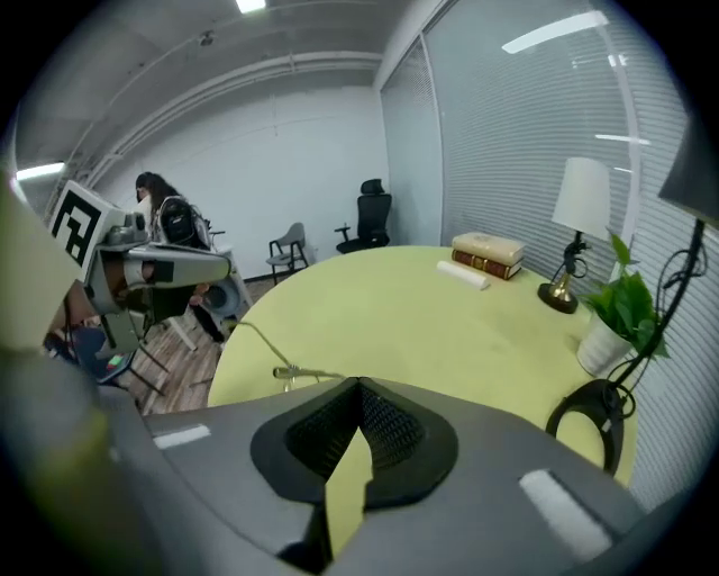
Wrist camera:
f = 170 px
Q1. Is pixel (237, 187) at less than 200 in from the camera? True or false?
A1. True

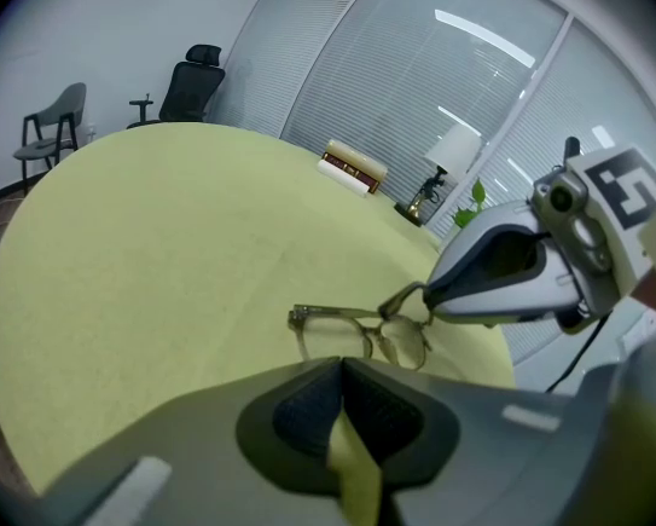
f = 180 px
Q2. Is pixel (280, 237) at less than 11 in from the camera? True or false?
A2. True

